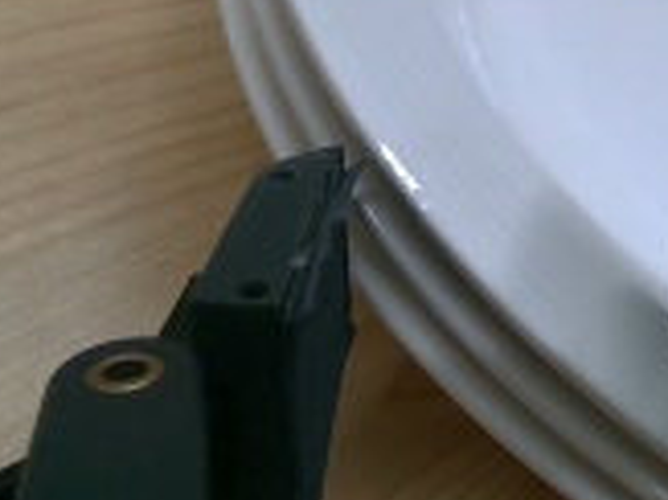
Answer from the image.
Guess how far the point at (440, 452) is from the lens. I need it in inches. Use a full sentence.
From the lens, the point at (440, 452) is about 6 in away.
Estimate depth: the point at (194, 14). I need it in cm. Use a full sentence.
From the viewpoint of this photo, the point at (194, 14) is 18 cm away.
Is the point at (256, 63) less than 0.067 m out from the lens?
No.
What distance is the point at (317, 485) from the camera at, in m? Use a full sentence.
The point at (317, 485) sits 0.08 m from the camera.
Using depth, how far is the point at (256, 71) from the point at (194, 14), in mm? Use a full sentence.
Measured in 3D, the distance from the point at (256, 71) to the point at (194, 14) is 59 mm.
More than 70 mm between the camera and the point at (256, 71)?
Yes.
